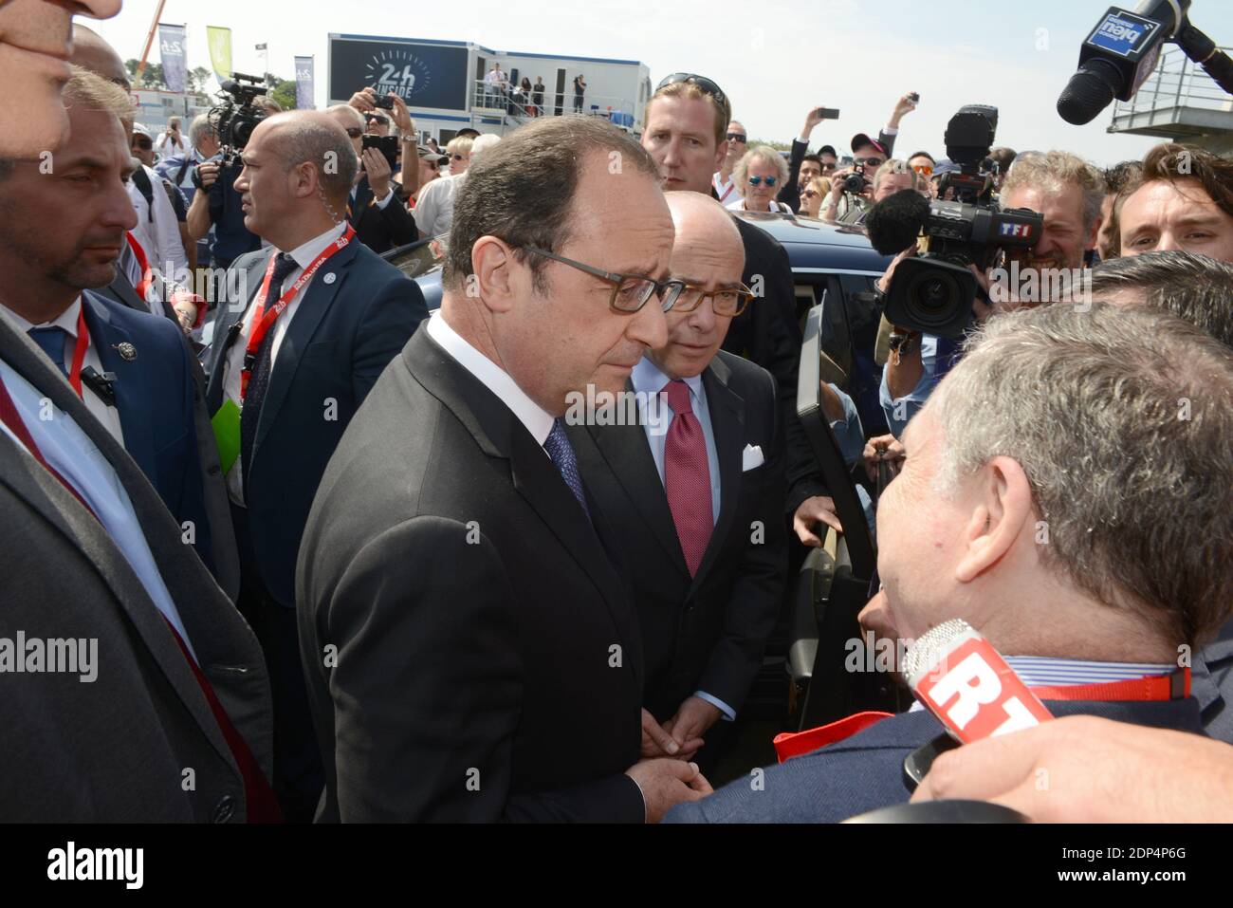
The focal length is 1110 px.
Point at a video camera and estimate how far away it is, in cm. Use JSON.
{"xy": [949, 233], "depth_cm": 156.5}
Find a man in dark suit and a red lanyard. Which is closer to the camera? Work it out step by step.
Man in dark suit: pixel (494, 517), depth: about 99.3 cm
Red lanyard: pixel (282, 304), depth: about 186.8 cm
Depths: 99.3 < 186.8
Answer: man in dark suit
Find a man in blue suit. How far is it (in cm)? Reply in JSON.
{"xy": [295, 387], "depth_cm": 177.4}
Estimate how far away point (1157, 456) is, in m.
0.797
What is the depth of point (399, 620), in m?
0.936
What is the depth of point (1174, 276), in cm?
117.5
